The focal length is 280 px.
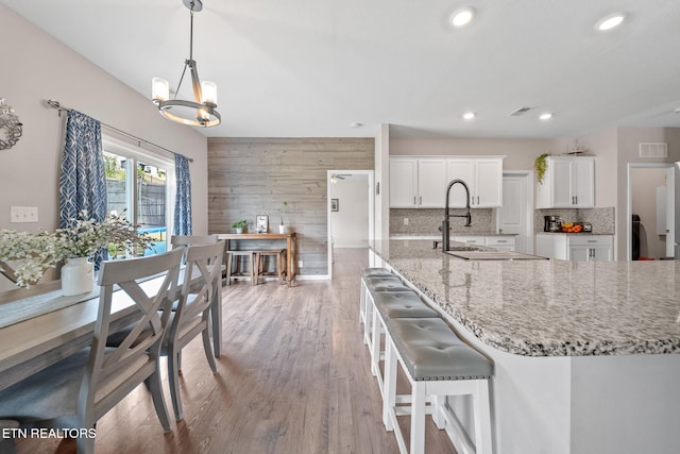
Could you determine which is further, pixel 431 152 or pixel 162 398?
pixel 431 152

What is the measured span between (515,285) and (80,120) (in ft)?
11.3

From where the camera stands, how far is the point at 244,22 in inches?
83.4

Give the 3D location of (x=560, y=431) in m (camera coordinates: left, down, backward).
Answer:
(-0.53, 0.49, -0.68)

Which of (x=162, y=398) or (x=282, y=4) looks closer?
(x=162, y=398)

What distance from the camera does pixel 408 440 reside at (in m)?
1.45

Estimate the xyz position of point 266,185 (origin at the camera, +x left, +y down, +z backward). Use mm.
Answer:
(1361, -763, -5242)

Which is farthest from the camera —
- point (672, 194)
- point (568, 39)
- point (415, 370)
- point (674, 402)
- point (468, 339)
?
point (672, 194)

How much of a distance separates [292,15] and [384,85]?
134cm

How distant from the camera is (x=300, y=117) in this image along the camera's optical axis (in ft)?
13.5

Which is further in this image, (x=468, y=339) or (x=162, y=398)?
(x=162, y=398)

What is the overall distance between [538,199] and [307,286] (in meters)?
4.35

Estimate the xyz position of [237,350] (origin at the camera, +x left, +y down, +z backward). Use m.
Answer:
(0.89, 1.07, -2.47)

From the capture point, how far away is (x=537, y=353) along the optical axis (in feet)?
1.69

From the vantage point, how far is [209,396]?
6.01ft

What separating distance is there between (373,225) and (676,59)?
3.84 meters

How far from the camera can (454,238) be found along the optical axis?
4684 millimetres

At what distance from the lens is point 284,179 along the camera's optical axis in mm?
5234

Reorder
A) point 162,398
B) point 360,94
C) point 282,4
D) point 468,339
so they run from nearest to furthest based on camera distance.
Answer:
point 468,339 < point 162,398 < point 282,4 < point 360,94

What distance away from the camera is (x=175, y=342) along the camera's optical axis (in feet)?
5.41

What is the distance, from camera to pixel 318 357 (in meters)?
2.33

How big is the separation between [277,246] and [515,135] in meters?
4.62

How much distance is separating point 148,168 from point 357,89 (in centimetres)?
292
